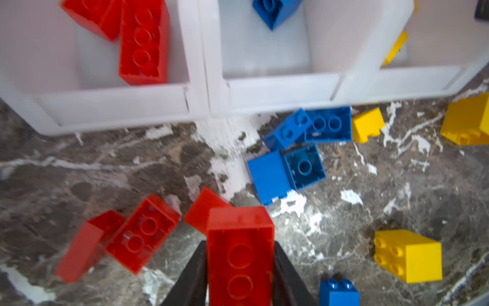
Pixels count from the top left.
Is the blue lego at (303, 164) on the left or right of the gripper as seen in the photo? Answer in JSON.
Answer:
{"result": "right"}
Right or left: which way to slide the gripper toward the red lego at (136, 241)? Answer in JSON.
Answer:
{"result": "left"}
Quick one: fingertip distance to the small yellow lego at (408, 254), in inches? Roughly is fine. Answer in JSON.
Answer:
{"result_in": 7}
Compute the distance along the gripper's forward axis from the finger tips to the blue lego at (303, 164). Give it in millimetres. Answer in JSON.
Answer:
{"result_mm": 77}
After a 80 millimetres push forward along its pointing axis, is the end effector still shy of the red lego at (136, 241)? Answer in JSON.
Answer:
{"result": false}
